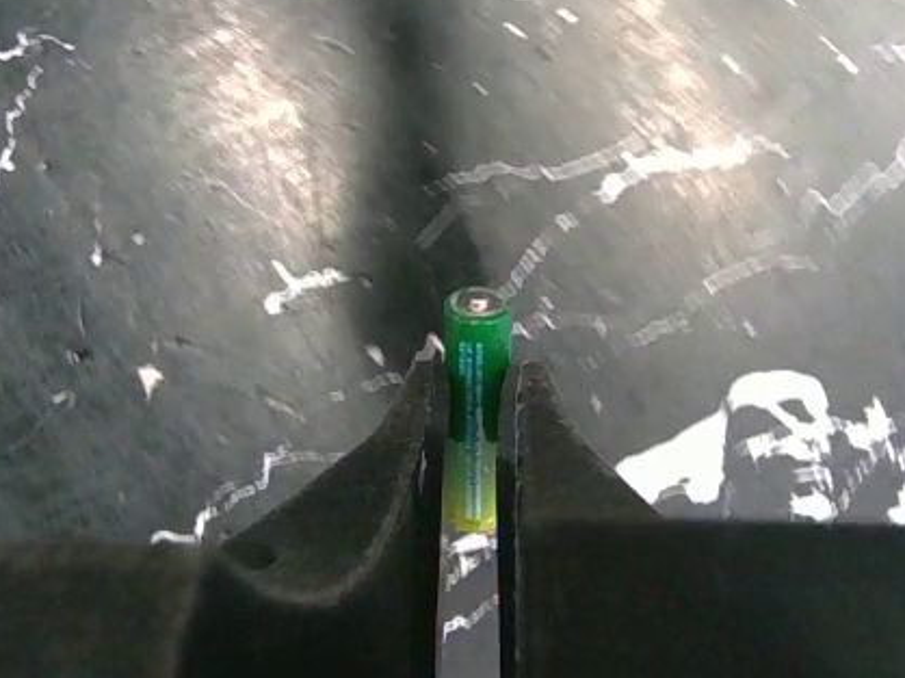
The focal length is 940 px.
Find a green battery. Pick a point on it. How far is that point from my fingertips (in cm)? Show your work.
Where the fingertips would meet: at (480, 383), depth ≈ 14.9 cm
Green battery: at (479, 326), depth ≈ 13.7 cm
Forward = object depth - fingertip depth = 13.7 - 14.9 = -1.2 cm
Right of the fingertips ≈ 0.1 cm
Down from the fingertips ≈ -1.0 cm
Straight-line distance = sqrt(forward^2 + right^2 + down^2) = sqrt((-1.2)^2 + 0.1^2 + (-1.0)^2) = 1.6 cm
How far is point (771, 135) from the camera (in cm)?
17.0
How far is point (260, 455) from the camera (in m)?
0.19
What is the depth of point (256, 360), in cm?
17.8
